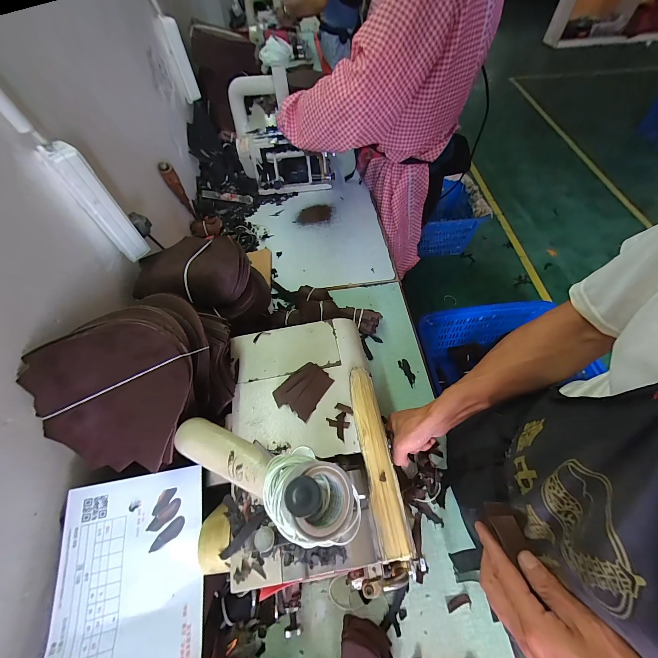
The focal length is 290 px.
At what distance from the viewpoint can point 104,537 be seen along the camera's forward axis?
346mm

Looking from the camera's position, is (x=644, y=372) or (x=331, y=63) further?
(x=331, y=63)

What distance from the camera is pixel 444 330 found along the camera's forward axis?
1.31 metres

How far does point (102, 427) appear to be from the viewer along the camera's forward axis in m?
0.35

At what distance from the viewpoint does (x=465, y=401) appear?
1.381 ft

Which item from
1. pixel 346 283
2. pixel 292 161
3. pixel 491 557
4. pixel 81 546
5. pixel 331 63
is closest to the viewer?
pixel 491 557

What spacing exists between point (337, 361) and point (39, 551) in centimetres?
42.0

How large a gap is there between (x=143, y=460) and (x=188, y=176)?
0.83m

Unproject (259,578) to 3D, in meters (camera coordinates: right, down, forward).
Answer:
(-0.079, 0.282, 0.330)

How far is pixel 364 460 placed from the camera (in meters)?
0.39

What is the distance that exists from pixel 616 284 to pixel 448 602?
1.524 feet

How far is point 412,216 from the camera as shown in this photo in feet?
2.97

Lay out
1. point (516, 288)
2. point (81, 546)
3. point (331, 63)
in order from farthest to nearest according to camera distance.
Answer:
point (516, 288), point (331, 63), point (81, 546)

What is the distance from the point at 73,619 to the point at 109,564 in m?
0.05

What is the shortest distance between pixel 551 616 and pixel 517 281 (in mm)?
1831

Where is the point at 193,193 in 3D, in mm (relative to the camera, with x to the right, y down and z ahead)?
(-418, -418, 898)

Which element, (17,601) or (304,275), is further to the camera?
(304,275)

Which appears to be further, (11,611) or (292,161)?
(292,161)

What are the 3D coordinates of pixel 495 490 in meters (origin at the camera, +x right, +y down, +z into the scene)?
(0.200, 0.195, 0.350)

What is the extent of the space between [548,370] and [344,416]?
272mm

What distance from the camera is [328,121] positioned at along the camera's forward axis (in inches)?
24.14

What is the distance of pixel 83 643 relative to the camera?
302 mm

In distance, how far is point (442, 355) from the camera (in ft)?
4.76
